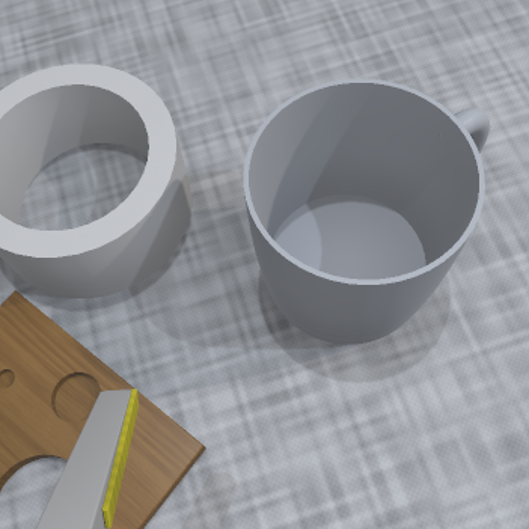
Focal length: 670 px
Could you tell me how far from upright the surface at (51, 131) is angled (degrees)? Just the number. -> 0
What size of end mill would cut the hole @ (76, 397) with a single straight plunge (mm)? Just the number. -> 22
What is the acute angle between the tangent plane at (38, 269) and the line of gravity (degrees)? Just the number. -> 0
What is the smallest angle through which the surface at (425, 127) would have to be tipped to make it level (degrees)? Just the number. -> 89
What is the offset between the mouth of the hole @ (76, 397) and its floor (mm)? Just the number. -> 5
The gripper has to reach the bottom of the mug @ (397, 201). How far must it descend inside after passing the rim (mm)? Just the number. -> 79
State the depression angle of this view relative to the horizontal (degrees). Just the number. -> 66
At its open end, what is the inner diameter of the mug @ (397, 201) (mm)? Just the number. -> 81
